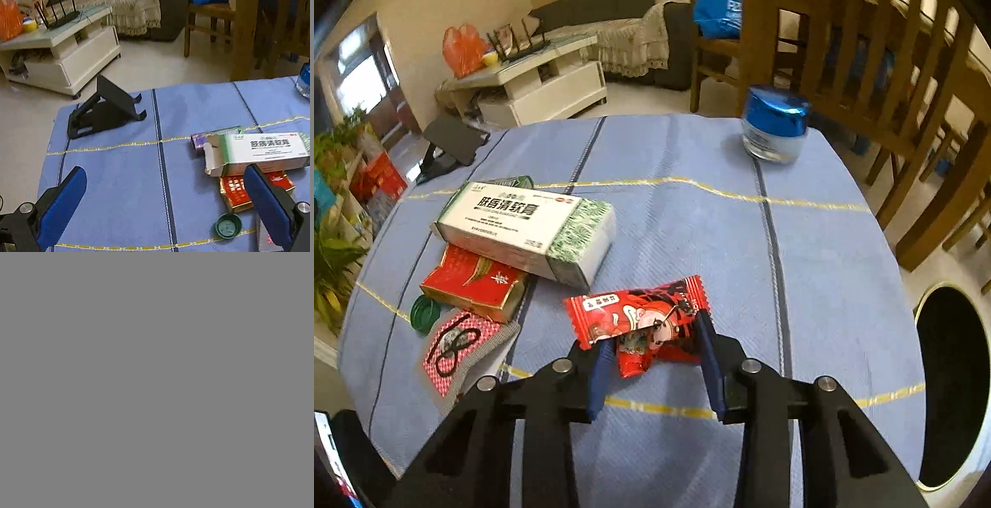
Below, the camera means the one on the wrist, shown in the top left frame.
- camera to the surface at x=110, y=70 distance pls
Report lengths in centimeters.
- 132.5cm
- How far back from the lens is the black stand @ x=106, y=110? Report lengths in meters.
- 0.341m
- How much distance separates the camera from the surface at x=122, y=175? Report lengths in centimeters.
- 25.9cm
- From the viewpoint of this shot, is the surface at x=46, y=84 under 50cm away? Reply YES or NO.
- NO
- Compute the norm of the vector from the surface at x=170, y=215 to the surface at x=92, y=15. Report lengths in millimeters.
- 1215mm
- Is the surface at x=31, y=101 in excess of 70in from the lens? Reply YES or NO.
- NO
